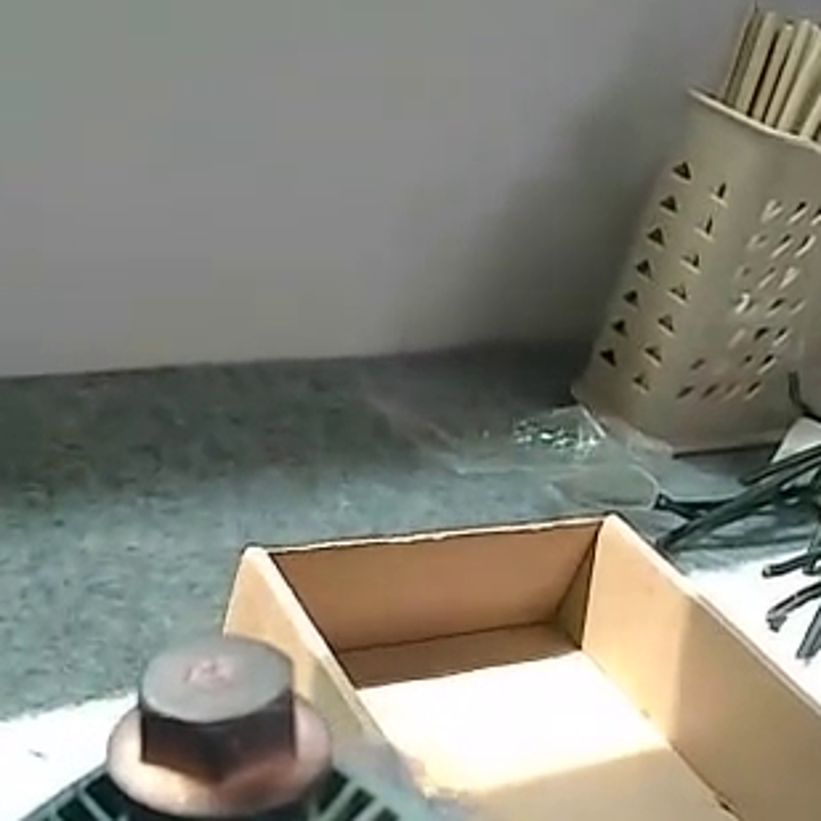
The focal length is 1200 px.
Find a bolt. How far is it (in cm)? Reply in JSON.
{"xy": [216, 705], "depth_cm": 11.3}
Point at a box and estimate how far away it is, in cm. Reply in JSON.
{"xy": [559, 692], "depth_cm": 42.3}
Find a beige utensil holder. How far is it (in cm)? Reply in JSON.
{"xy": [777, 243], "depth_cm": 53.4}
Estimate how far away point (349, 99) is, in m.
0.52
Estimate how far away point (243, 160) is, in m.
0.51
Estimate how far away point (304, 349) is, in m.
0.59
